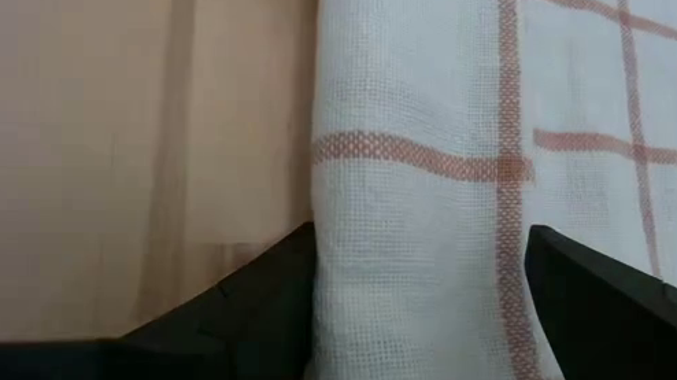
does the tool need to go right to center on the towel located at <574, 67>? yes
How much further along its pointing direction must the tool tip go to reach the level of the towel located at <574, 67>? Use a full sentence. The forward offset of the towel located at <574, 67> from the gripper's fingertips along the gripper's pointing direction is 5.4cm.
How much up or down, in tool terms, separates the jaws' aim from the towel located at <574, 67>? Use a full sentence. In the tool frame, the up-or-down offset from the tool line to the towel located at <574, 67> is 3.7cm up.
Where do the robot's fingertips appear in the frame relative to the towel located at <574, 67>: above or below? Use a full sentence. In the frame, the robot's fingertips are below the towel located at <574, 67>.
